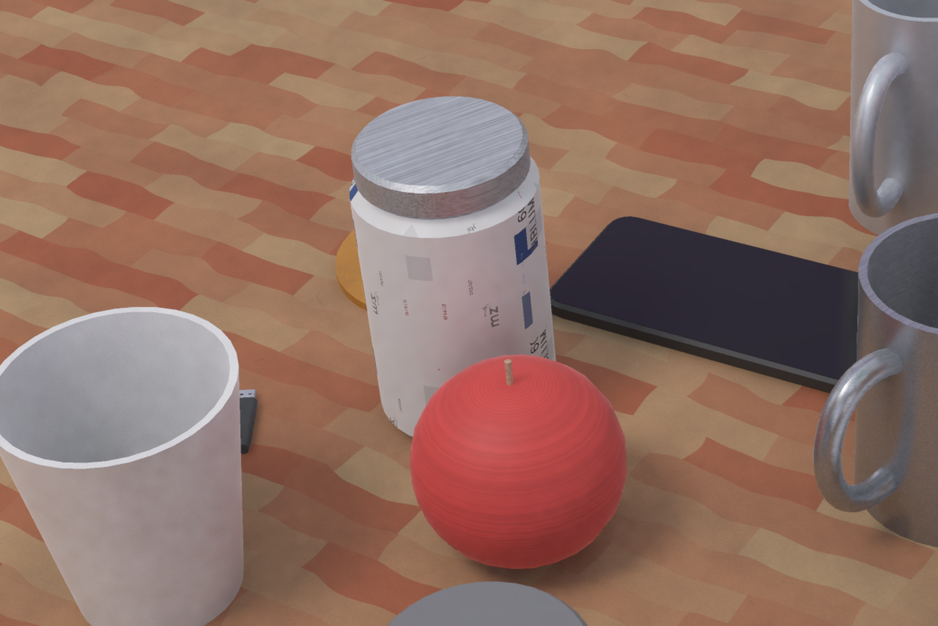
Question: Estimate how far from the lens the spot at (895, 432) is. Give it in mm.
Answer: About 743 millimetres.

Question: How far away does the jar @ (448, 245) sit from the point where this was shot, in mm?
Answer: About 768 millimetres.

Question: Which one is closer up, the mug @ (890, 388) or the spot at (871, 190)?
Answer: The mug @ (890, 388).

